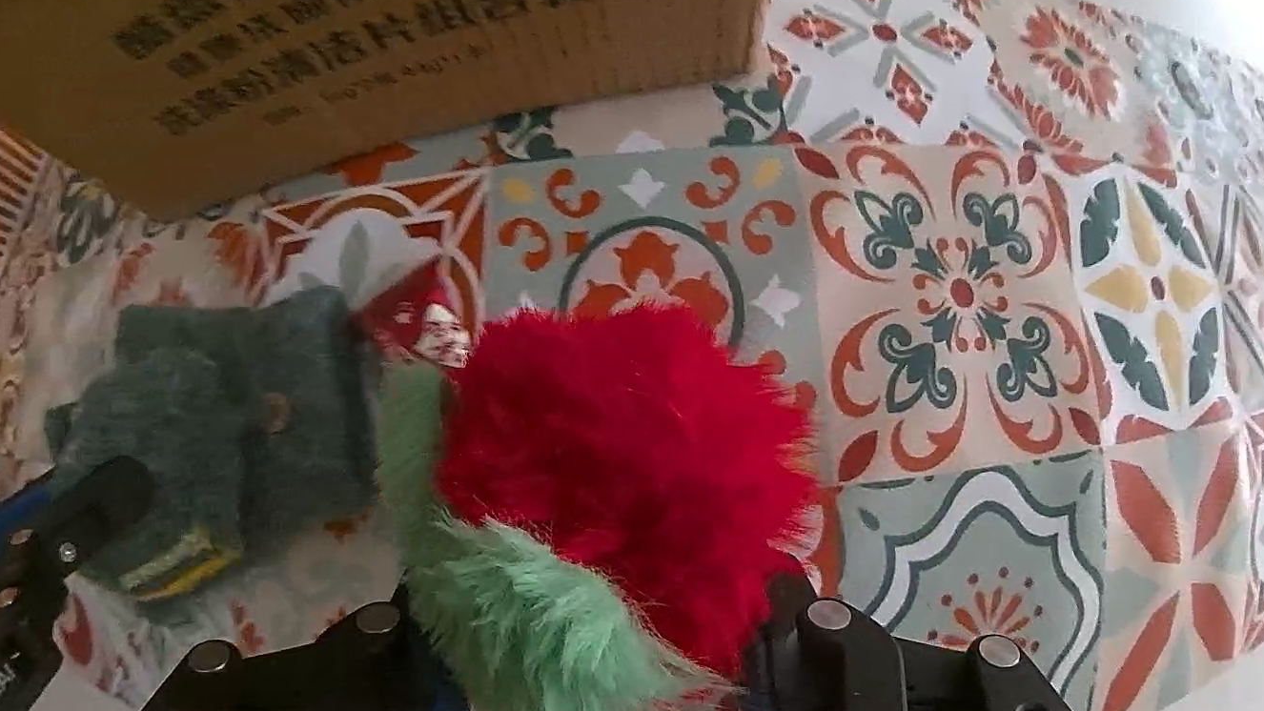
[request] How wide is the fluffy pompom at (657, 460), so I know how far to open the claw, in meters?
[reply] approx. 0.05 meters
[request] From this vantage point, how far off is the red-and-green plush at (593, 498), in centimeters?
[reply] approx. 7 centimeters
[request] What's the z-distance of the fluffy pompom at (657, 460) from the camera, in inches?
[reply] approx. 3 inches
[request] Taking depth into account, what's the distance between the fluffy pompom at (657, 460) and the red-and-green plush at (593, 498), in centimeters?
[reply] approx. 1 centimeter
